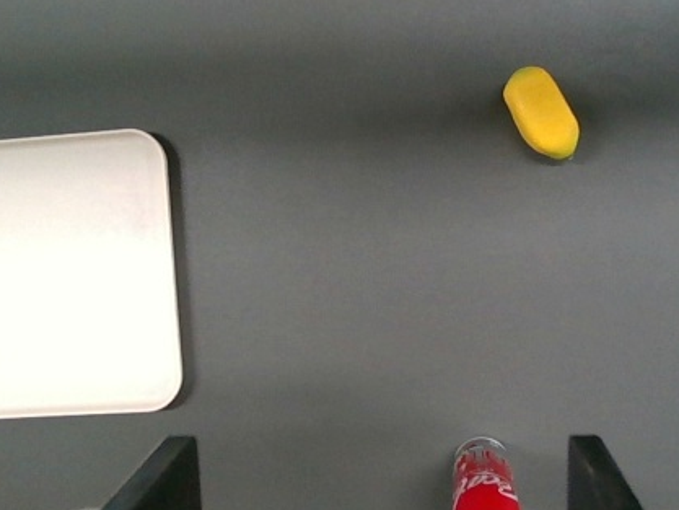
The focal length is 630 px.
Aligning the fingers with the bottle, as seen in the wrist camera, takes a vertical move of 18.3 centimeters down.
In the photo, the bottle is found to the right of the gripper.
The gripper's remaining advance to be level with the bottle is 27.4 centimeters.
